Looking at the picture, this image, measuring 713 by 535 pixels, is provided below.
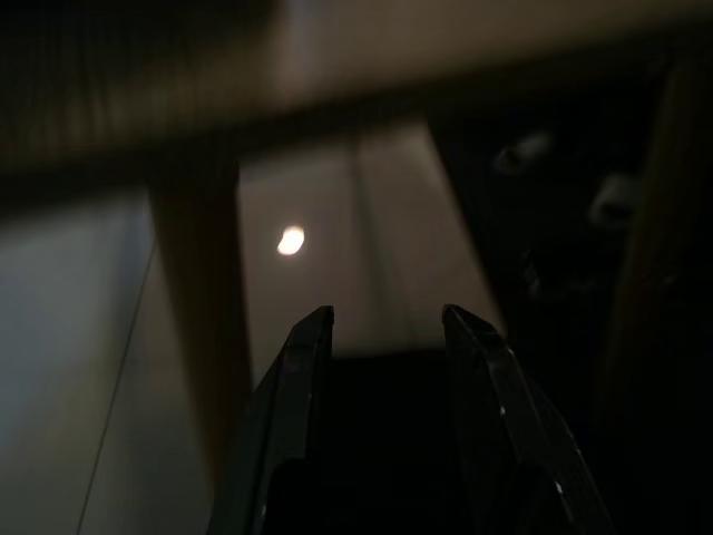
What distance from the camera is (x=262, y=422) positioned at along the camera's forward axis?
0.073 meters

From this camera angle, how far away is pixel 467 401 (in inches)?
3.38

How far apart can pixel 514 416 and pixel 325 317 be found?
0.048 meters

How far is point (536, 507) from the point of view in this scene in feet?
0.230

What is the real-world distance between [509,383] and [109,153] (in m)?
0.108

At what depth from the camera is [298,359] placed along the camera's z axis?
83mm

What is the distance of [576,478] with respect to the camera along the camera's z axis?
6.4 centimetres

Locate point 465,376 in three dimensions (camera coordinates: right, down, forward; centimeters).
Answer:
(2.1, 2.1, 8.8)

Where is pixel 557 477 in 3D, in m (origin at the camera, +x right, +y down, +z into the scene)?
(0.030, 0.032, 0.067)

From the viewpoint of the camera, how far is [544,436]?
0.070m

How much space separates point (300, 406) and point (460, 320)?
0.038 metres

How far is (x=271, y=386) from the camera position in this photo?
78mm

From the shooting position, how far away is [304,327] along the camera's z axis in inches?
3.78

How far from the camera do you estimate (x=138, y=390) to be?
0.780 metres

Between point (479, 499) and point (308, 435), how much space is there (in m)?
0.032

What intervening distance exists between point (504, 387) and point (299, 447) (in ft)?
0.114

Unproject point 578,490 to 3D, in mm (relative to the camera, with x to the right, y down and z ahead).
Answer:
(31, 31, 62)
